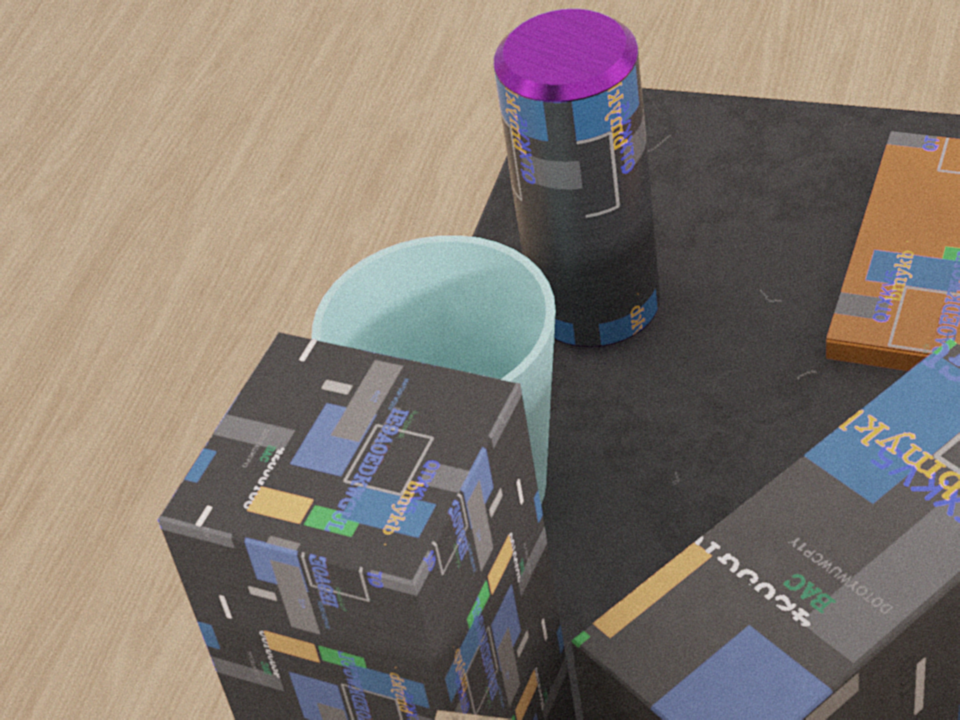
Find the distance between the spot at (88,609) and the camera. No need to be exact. approx. 1.84 m
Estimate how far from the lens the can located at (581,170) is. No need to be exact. approx. 0.72 m
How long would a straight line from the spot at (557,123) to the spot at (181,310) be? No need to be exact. approx. 1.45 m
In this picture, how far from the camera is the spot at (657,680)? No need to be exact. approx. 0.56 m
